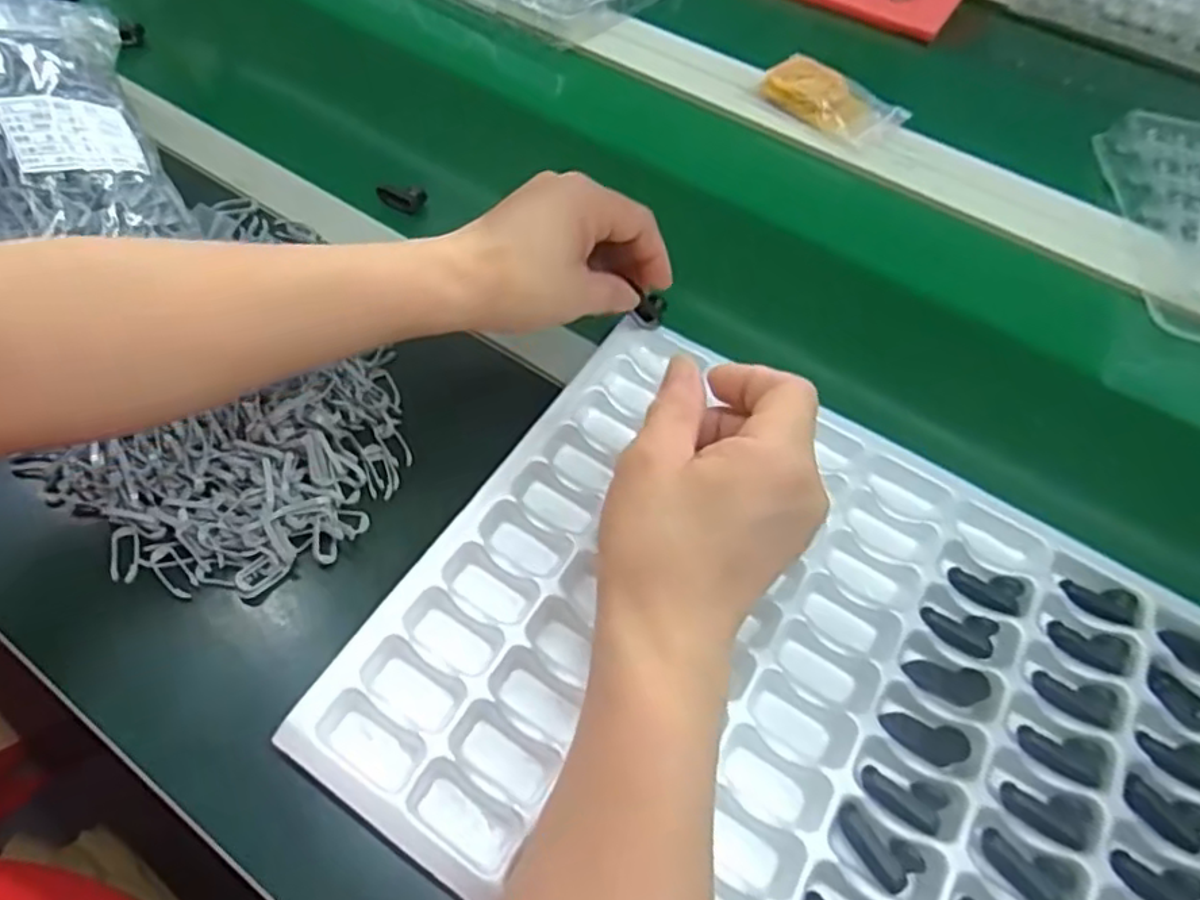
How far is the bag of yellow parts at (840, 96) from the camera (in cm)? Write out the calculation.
Endpoints: (768, 69), (884, 132)
Real span ≈ 11.3 cm
Span in pixels = √((884 - 768)² + (132 - 69)²) = 132 px
Focal length ≈ 760 px
Distance from the camera = focal length × real span / span in pixels = 760 × 11.3 / 132 = 65.1 cm
